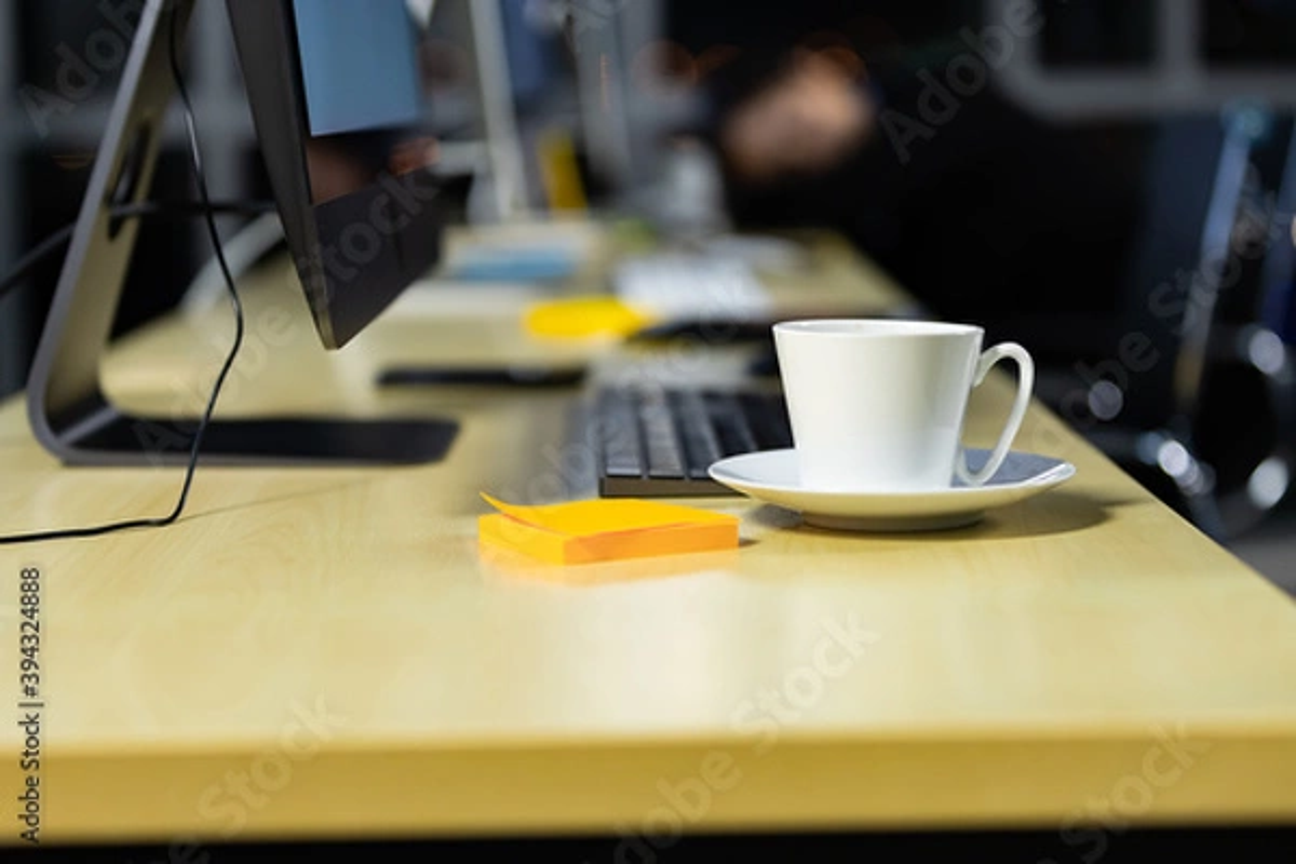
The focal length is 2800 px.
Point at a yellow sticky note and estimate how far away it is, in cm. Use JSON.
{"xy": [605, 530], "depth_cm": 109.2}
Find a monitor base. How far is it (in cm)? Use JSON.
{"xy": [255, 441], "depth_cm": 136.2}
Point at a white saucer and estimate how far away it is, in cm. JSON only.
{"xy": [888, 506], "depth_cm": 111.2}
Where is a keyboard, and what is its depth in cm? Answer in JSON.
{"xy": [681, 437], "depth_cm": 133.0}
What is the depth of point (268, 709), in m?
0.913
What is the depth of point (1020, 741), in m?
0.890
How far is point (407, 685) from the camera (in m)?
0.933
